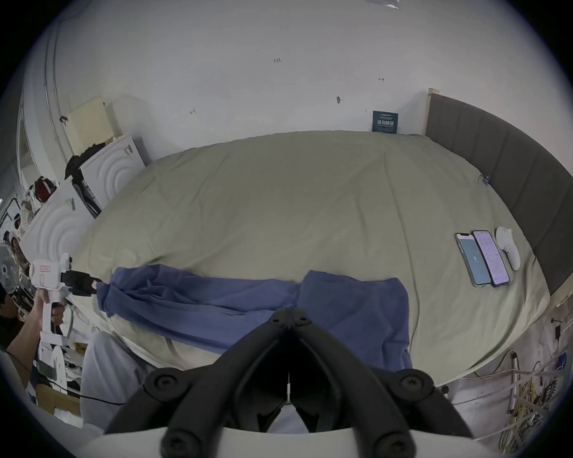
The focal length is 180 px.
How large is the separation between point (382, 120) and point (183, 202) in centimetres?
119.3

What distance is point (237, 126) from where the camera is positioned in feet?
3.482

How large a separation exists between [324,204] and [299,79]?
90.8cm

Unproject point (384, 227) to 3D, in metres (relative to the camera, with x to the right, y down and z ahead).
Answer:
(0.218, -0.004, 0.360)

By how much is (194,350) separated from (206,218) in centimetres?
33.6

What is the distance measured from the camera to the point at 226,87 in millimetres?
874

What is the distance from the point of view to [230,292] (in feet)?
0.976

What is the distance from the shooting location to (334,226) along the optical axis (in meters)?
0.384

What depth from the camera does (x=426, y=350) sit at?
177mm

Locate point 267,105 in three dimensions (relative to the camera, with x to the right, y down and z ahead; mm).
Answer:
(-123, -776, 953)

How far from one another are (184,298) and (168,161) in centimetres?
108.4

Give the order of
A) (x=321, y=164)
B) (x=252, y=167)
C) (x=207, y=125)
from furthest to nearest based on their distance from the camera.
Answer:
(x=207, y=125), (x=252, y=167), (x=321, y=164)

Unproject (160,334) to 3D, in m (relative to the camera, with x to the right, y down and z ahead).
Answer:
(-0.235, 0.194, 0.240)

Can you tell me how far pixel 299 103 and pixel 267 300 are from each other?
43.43 inches

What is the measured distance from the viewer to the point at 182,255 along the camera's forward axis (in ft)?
1.243

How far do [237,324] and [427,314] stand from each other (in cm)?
31.6

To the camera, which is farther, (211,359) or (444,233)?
(444,233)

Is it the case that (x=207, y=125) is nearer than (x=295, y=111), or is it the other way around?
(x=295, y=111)

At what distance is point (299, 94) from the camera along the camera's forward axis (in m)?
0.884

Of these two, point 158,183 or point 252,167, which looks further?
point 158,183

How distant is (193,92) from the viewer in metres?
0.887

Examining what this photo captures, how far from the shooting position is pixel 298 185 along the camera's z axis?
51.2 centimetres

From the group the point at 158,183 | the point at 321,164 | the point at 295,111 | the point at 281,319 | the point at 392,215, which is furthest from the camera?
the point at 295,111
